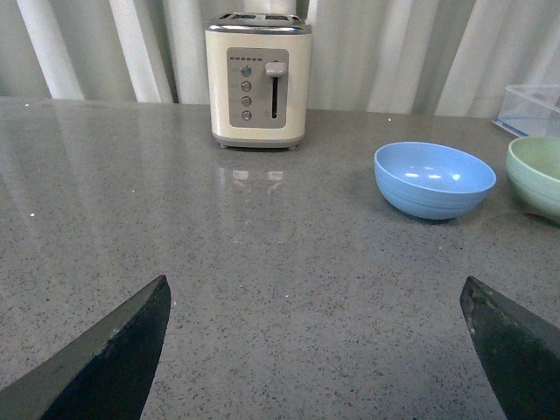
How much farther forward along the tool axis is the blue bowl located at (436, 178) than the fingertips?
365 mm
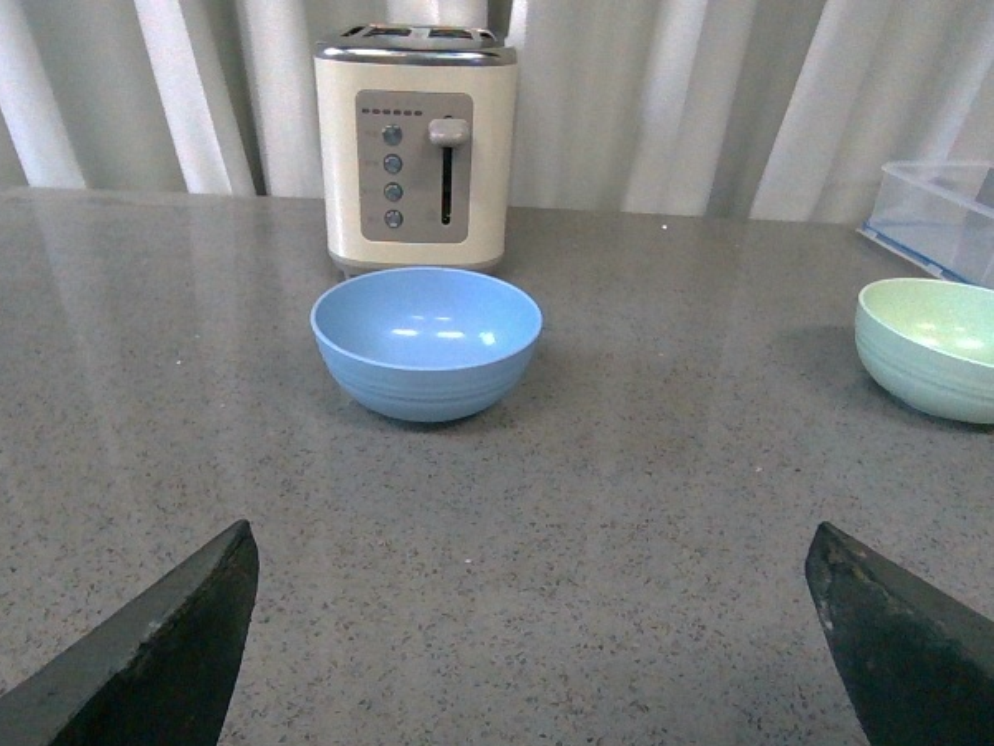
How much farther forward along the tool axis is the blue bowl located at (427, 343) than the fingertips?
348 mm
